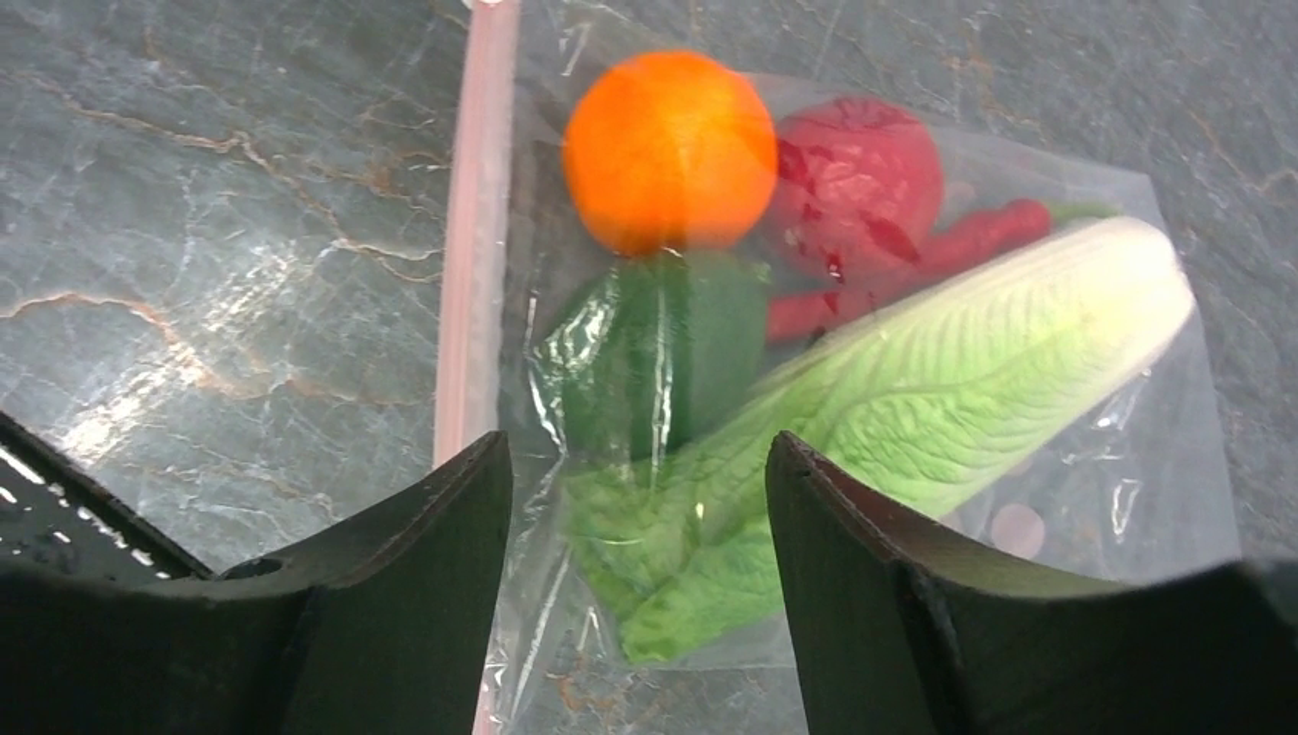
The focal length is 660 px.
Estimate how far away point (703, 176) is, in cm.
21.0
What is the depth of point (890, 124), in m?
0.25
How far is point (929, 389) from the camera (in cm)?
23.0
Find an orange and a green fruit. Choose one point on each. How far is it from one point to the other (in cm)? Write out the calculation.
Orange: at (669, 137), depth ~ 20.6 cm
Green fruit: at (651, 345), depth ~ 21.1 cm
Difference in the image plane ~ 6.5 cm
Depth difference = 21.1 - 20.6 = 0.5 cm
Straight-line distance = sqrt(difference in the image plane**2 + depth difference**2) = sqrt(6.5**2 + 0.5**2) = 6.5 cm
